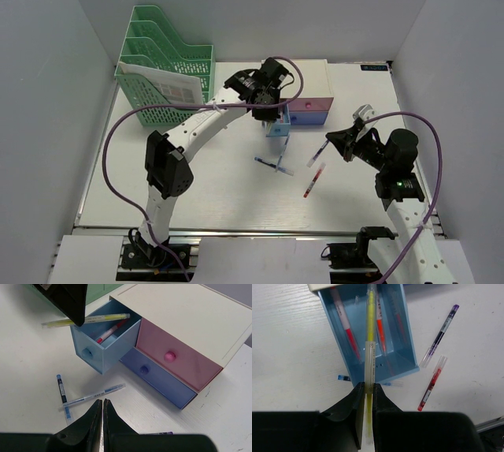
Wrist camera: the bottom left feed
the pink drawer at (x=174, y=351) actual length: 0.149 m
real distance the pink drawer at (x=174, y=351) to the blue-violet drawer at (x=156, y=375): 0.083 m
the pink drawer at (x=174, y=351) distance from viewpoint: 0.303 m
